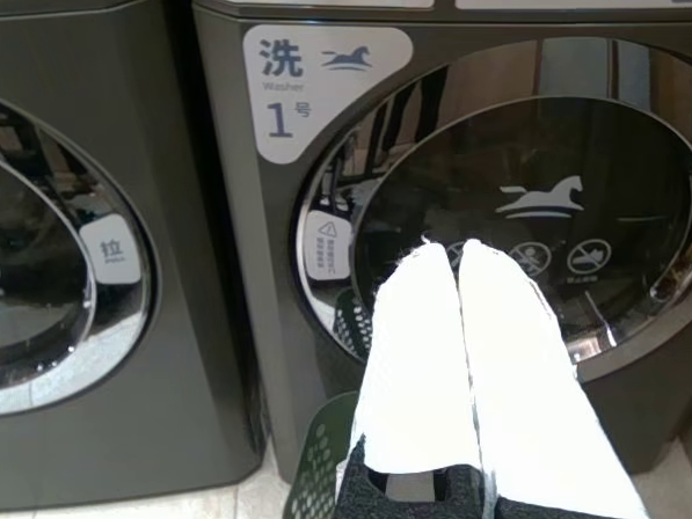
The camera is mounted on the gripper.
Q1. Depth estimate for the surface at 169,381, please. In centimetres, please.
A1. The camera is 105.6 cm from the surface at 169,381.

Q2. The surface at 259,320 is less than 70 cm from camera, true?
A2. no

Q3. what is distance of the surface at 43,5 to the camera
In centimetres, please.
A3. About 66.7 cm from the camera.

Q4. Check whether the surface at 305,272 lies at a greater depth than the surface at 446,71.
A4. yes

